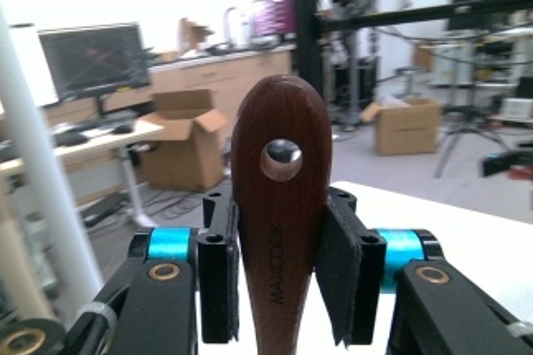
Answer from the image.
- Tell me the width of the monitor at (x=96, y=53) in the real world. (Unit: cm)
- I'd estimate 32.7cm.
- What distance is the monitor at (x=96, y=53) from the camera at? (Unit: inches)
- Around 70.1in.
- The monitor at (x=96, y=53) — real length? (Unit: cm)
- Looks like 48.7cm.
